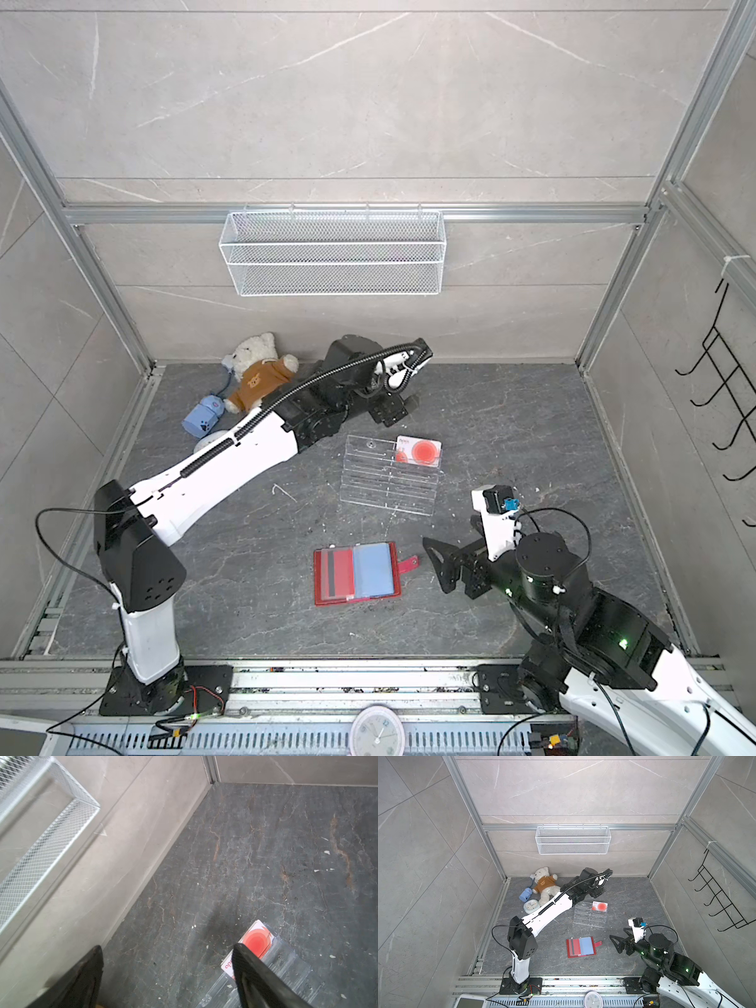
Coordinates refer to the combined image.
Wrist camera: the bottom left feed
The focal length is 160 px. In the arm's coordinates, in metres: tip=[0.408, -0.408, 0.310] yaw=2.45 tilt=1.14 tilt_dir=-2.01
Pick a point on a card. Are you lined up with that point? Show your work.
Card: at (257, 943)
Where the gripper would land, going straight down: (226, 970)
Offset right in the image ≈ 0.051 m
Offset up in the image ≈ 0.032 m
Image right, in the arm's axes = (cos(yaw), sin(yaw)) = (cos(2.45), sin(2.45)) = (-0.770, 0.638)
Image up, in the arm's axes = (-sin(yaw), cos(yaw)) = (-0.638, -0.770)
Move = offset right × image right + offset up × image up = 0.051 × (-0.770, 0.638) + 0.032 × (-0.638, -0.770) = (-0.060, 0.008) m
New position = tip + move = (0.408, -0.408) + (-0.060, 0.008) = (0.348, -0.400) m
Length of the move = √((-0.060)² + 0.008²) = 0.061 m
Lined up (within 0.02 m)? 0.061 ≥ 0.02, so no
